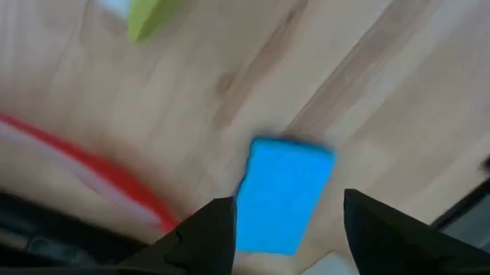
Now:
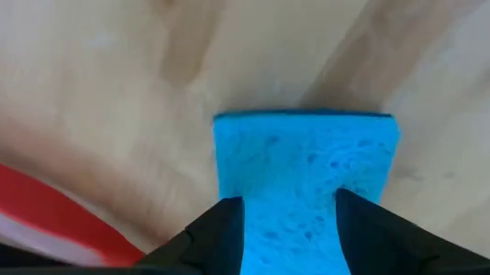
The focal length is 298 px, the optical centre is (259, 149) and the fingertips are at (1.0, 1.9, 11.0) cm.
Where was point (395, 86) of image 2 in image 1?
[319, 134]
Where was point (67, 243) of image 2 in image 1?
[136, 205]
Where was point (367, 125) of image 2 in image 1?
[318, 155]
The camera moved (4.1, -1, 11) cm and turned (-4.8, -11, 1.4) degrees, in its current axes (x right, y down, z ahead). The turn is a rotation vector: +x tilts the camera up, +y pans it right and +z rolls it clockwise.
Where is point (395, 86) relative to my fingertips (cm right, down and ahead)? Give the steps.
Same point in image 1: (319, 134)
Lens distortion: small
Without the rotation = (319, 134) rotated by (4.8, 11, -1.4) degrees = (382, 105)
Shift in y = 105 - 86 = 19 px
Pixels from centre = 105 - 149 = -44 px
Depth = (focal length × move down - pixels from centre × move ahead) / shift = (298 × (-1) - (-44) × 11) / 19 = (-298 - (-484)) / 19 = 186 / 19 = 9.8 cm
Right of the camera = (x - centre x) × depth / focal length = (395 - 259) × 9.8 / 298 = 4.5 cm
Down from the camera = (y - centre y) × depth / focal length = (86 - 149) × 9.8 / 298 = -2.1 cm
From the fingertips = (right, down, depth) - fingertips = (4.5, -2.1, 9.8) - (1.0, 1.9, 11.0) = (3.5, -4.0, -1.2) cm
Would closing now pinch that exact spot? no
